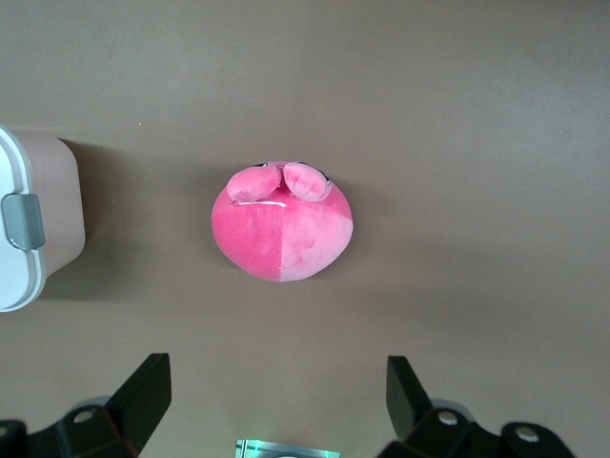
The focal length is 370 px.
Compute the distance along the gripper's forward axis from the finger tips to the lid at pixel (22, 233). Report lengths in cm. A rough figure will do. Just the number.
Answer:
26
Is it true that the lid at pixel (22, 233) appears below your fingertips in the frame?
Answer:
no
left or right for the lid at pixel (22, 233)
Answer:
left
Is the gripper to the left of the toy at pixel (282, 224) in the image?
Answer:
no
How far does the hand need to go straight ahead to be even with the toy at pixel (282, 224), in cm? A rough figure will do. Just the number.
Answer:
28
